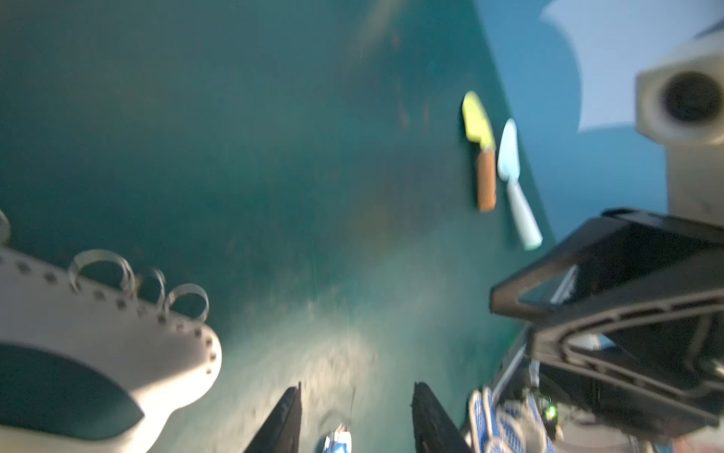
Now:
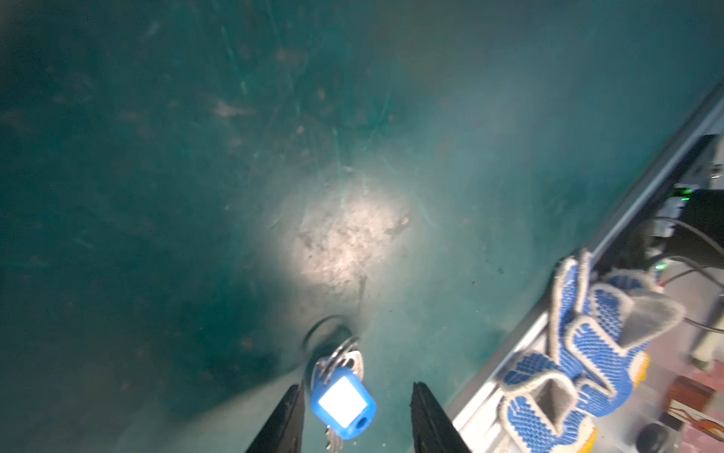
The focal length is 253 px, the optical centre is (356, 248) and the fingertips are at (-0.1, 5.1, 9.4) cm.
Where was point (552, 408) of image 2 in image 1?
out of view
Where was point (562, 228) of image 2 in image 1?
[466, 371]
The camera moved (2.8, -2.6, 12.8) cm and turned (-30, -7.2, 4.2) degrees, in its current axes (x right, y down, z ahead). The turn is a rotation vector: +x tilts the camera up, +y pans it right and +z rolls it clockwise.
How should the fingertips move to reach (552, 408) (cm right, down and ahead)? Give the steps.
Same point in image 1: out of view, so can't triangulate
Estimated depth ≈ 20.8 cm
Right of the camera ≈ 16.2 cm
Down from the camera ≈ 12.2 cm
From the fingertips = (right, down, depth) − fingertips = (16.2, 12.2, 20.8) − (-0.1, 5.1, 9.4) = (16.3, 7.1, 11.4) cm
If I closed now, would that point be between the fingertips? no
